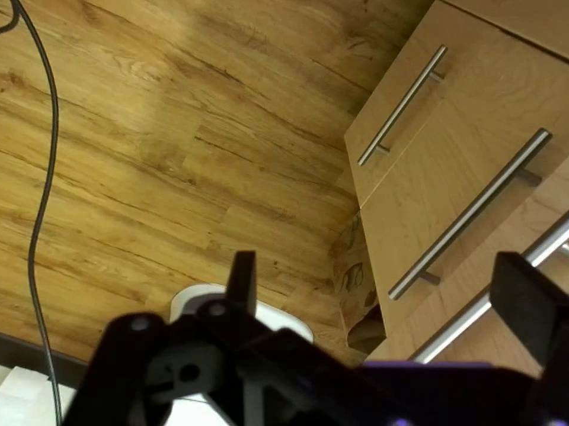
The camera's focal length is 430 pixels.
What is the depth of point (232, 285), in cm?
12.9
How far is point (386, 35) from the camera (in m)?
0.908
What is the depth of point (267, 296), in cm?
130.3
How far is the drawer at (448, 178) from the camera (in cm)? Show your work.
Actual size ≈ 29.3 cm
Endpoints: (371, 260), (561, 61)
Size in the image = sqrt((561 - 371)^2 + (260 - 61)^2) = 275 px
Depth = focal length * actual size / size in the image = 430 * 29.3 / 275 = 45.8 cm
